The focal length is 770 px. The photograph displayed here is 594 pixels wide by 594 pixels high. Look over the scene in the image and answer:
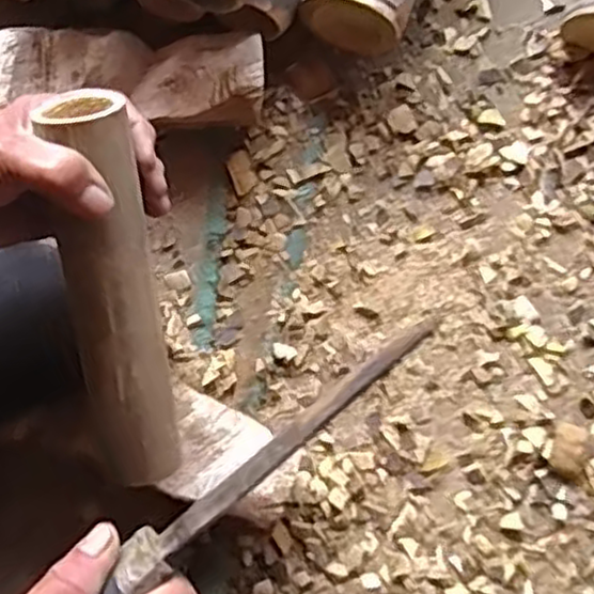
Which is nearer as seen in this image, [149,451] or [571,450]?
[149,451]

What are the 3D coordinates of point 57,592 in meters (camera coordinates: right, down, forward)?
(-0.115, 0.137, 0.374)

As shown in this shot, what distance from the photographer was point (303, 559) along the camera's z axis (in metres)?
0.589

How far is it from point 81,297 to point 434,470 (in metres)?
0.307

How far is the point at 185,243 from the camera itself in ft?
1.888

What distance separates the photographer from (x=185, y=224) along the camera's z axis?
1.890 feet

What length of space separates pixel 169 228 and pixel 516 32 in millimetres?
321

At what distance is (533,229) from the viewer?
62.3 centimetres

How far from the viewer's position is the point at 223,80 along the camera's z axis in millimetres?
531

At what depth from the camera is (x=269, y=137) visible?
1.931 feet

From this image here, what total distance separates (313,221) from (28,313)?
228mm

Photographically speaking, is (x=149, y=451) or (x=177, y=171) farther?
(x=177, y=171)

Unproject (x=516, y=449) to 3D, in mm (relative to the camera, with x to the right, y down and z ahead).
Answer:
(152, 104, 616)

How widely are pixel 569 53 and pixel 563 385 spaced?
0.837 feet

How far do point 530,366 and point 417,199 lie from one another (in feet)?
0.481

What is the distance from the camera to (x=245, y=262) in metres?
0.583

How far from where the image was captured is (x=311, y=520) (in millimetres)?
587

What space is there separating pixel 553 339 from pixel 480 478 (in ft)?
0.381

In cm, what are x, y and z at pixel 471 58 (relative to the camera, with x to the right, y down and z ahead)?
(13.7, -19.3, 62.3)

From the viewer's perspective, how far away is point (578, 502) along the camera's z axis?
630 mm
